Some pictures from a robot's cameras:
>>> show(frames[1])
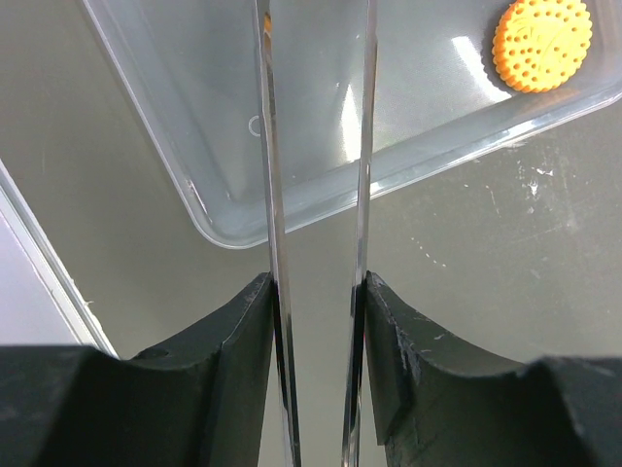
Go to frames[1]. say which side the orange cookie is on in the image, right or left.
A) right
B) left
A
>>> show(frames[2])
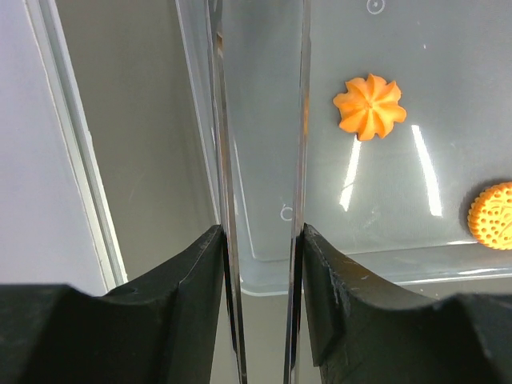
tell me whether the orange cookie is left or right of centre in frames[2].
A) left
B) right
B
